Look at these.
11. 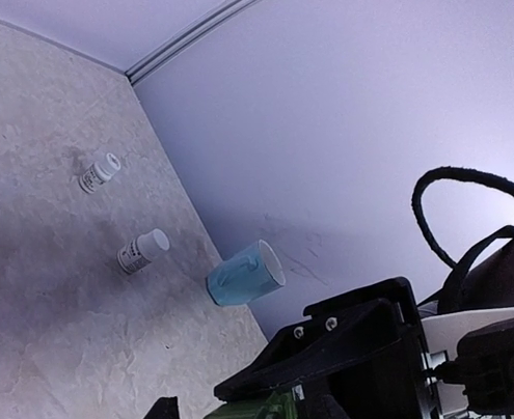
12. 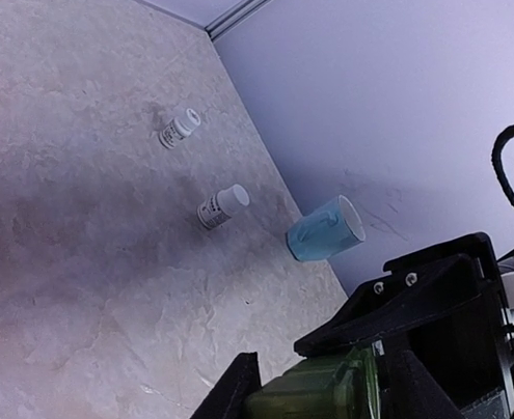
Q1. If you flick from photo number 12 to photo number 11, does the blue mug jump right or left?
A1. left

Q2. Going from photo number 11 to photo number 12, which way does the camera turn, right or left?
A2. left

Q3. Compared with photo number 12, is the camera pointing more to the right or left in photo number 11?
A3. right

